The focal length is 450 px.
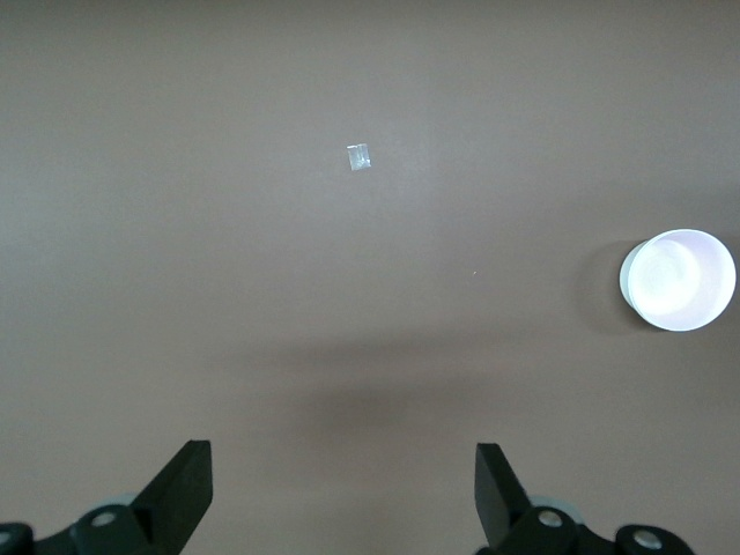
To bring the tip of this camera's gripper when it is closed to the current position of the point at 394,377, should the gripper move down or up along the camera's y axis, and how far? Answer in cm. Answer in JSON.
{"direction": "down", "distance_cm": 5.9}

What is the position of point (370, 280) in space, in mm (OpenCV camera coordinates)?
(-4, -3, 560)

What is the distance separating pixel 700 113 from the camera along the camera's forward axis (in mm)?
525

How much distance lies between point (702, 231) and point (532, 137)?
242mm

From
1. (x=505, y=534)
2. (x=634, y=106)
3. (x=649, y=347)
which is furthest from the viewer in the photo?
(x=649, y=347)

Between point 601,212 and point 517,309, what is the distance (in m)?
0.156

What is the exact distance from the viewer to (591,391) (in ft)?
1.869

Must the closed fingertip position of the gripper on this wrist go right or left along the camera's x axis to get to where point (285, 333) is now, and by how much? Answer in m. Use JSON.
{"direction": "left", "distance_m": 0.102}

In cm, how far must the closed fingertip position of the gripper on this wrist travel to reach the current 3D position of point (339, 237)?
40.9

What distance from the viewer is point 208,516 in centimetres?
59.9

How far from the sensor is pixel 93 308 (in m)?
0.569

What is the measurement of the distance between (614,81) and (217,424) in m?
0.647

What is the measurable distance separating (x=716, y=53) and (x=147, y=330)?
0.761 m

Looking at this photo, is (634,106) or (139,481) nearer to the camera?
(634,106)

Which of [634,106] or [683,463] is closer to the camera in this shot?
[634,106]

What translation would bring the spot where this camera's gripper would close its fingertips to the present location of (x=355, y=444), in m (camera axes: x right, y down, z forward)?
(-0.013, 0.149, 0.418)

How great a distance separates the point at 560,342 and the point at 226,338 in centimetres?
42.3

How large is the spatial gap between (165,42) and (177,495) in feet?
1.853

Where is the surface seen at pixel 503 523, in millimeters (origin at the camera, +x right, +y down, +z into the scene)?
(34, 63, 116)

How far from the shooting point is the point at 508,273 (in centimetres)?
55.6

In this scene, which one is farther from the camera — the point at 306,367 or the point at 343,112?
the point at 306,367

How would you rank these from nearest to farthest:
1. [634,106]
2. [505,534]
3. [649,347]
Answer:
1. [505,534]
2. [634,106]
3. [649,347]

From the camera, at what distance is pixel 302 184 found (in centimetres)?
54.7

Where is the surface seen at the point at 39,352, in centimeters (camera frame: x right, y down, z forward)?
(-43.4, 9.1, 57.7)

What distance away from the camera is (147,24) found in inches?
20.69

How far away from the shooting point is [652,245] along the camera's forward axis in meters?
0.542

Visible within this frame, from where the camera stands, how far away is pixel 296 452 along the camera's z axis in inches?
23.04
